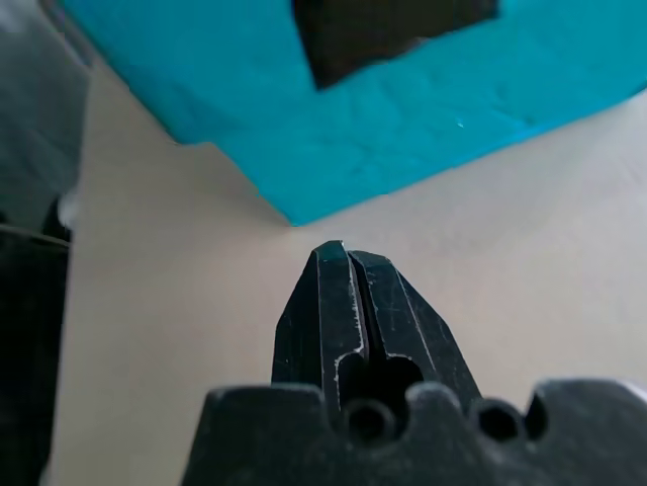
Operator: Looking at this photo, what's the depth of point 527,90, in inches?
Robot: The camera is 5.3 inches from point 527,90.
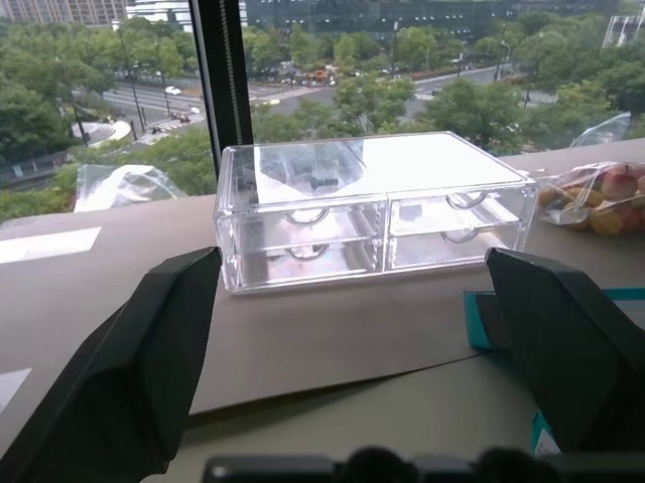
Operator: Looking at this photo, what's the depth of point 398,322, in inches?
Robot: The camera is 11.7 inches from point 398,322.
